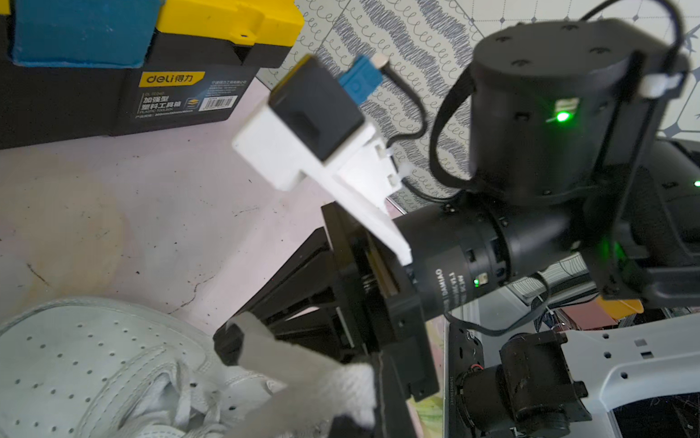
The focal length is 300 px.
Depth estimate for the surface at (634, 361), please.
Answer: 27.4cm
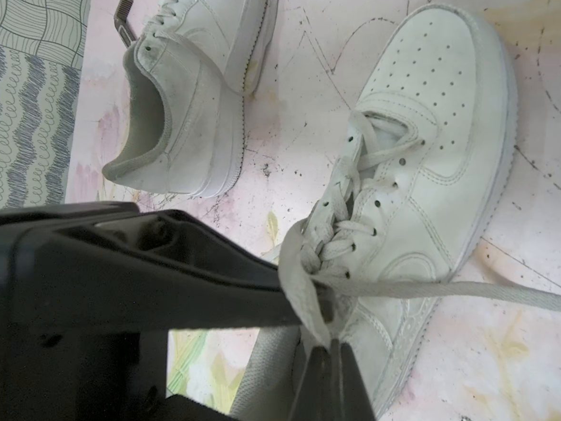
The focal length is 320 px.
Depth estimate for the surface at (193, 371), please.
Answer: 40.3cm
